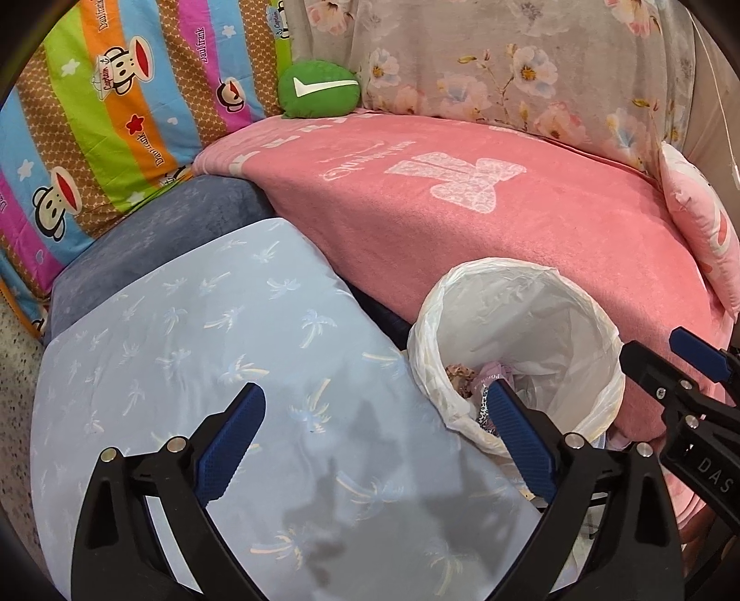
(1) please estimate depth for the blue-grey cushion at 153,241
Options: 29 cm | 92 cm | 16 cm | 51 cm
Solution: 51 cm
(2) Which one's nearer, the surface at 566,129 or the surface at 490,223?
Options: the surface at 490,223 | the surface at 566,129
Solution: the surface at 490,223
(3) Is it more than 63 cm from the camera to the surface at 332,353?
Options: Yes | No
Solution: No
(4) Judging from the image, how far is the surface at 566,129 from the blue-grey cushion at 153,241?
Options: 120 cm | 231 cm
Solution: 120 cm
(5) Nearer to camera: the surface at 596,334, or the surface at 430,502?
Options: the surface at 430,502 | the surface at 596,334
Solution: the surface at 430,502
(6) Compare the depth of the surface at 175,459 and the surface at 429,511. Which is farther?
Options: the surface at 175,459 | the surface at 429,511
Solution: the surface at 429,511
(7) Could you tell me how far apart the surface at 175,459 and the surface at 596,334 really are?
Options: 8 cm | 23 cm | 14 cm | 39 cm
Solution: 39 cm
